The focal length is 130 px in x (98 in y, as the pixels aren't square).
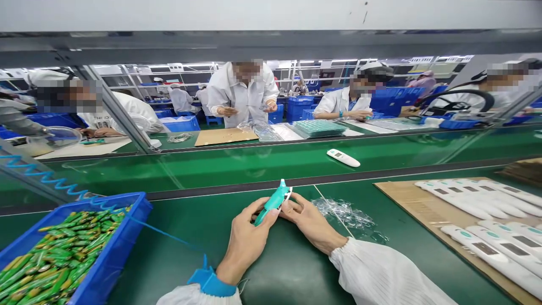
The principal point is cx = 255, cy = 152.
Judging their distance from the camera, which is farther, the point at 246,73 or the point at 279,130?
the point at 279,130

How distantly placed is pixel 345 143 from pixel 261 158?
802mm

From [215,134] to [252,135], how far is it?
0.255 meters

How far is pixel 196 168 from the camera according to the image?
3.795ft

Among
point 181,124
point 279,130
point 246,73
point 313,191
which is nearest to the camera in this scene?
point 313,191

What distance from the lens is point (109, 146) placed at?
2.620 ft

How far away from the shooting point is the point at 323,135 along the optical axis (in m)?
0.724

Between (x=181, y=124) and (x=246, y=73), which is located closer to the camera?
(x=246, y=73)

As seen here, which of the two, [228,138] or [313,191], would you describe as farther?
[228,138]

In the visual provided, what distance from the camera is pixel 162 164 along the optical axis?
73.8cm

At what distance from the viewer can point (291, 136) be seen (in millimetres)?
824

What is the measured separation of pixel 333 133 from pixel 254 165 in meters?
0.748

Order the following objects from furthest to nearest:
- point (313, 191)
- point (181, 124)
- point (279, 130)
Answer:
point (181, 124), point (279, 130), point (313, 191)

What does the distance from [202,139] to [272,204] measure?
2.218 feet

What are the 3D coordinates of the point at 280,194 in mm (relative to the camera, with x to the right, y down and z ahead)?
(56, 127, 299)

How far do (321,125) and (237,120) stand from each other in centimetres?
63.6

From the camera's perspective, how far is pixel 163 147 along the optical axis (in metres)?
0.738

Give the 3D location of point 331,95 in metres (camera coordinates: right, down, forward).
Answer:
(0.622, -0.620, 1.082)

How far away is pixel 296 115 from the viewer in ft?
9.800

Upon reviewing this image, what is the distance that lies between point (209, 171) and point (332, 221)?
1.069m

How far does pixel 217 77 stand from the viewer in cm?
79.3

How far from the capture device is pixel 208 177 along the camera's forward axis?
46.82 inches

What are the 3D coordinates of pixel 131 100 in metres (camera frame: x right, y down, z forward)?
(-0.780, -0.425, 0.821)
